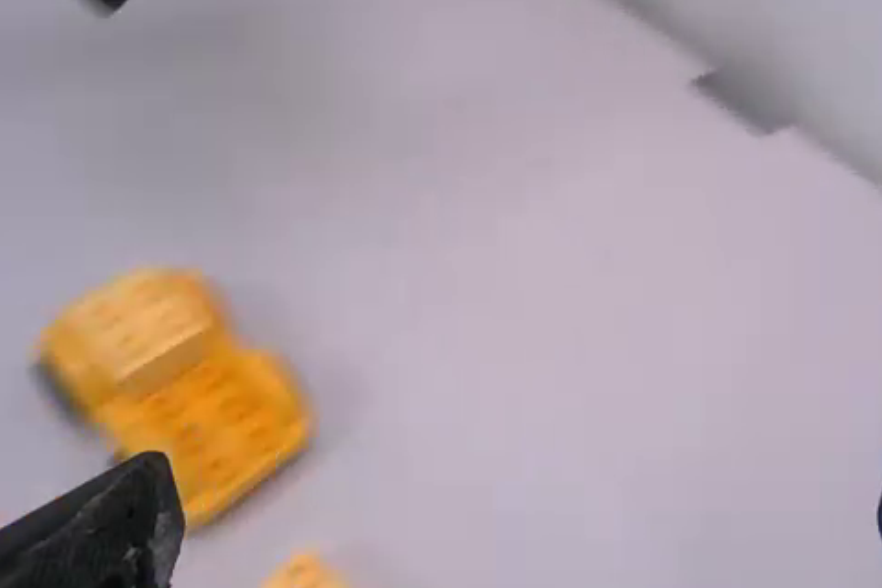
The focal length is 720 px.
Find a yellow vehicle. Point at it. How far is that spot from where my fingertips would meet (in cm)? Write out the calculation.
Where the fingertips would meet: at (533, 489), depth: about 9.5 cm
Yellow vehicle: at (144, 353), depth: about 23.8 cm
Forward = object depth - fingertip depth = 23.8 - 9.5 = 14.3 cm
Right of the fingertips: about -12.8 cm
Down from the fingertips: about 0.8 cm
Straight-line distance = sqrt(forward^2 + right^2 + down^2) = sqrt(14.3^2 + (-12.8)^2 + 0.8^2) = 19.2 cm
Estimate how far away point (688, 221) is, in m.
0.40
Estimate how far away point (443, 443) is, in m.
0.28
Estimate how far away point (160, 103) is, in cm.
37.3
